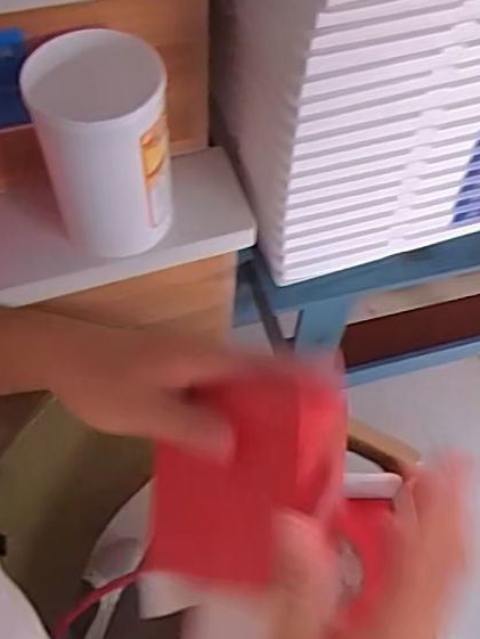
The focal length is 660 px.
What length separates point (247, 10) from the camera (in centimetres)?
65.7

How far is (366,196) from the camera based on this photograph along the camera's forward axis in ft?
2.488

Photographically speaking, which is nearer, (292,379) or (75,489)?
(292,379)

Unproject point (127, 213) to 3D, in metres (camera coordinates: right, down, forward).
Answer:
(-0.116, -0.110, 0.681)

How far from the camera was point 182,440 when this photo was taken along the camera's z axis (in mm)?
338

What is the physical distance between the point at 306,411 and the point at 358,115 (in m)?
0.389

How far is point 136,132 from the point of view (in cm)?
58.4

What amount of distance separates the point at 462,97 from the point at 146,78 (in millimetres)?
330

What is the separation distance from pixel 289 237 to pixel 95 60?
30.3 centimetres

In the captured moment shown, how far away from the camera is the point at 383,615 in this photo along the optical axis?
0.263 meters

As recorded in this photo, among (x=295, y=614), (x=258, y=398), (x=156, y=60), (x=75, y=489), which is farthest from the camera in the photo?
(x=75, y=489)

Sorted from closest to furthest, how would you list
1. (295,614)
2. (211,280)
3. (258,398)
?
(295,614)
(258,398)
(211,280)

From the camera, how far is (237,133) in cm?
81.4

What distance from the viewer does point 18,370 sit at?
1.173 ft

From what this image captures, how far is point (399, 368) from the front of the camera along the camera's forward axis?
125.9 cm

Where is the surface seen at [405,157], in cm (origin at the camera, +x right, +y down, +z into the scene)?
(18.5, -18.1, 72.3)

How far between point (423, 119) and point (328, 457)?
45.1 centimetres

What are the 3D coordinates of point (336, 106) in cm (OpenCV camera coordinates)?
(9.3, -20.4, 61.6)

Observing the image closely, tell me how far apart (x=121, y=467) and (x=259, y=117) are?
1.358ft

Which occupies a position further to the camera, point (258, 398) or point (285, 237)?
point (285, 237)

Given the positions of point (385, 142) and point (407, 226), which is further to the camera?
point (407, 226)

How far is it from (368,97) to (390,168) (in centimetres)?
12.5

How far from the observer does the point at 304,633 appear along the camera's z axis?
0.262 metres
